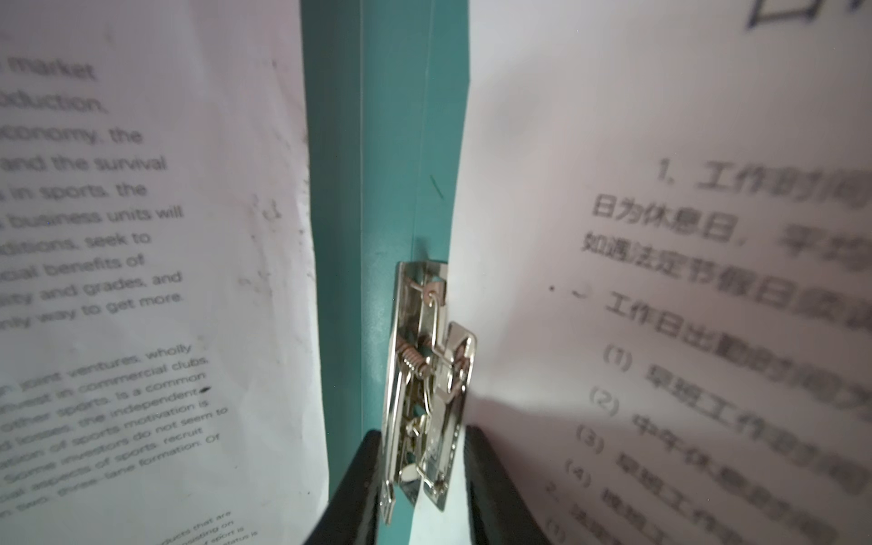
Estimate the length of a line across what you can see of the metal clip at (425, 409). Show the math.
True size ≈ 8.2 cm
Edges: (416, 500), (440, 263)
Size in the image = √((440 - 416)² + (500 - 263)²) = 238 px
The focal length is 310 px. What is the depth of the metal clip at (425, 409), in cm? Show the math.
Depth = focal length · true size / size in the image = 310 · 8.2 / 238 = 10.7 cm
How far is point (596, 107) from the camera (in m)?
0.057
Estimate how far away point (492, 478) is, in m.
0.072
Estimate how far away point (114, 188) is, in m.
0.091
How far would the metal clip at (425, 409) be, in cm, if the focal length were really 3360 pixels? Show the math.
Depth = focal length · true size / size in the image = 3360 · 8.2 / 238 = 115.8 cm
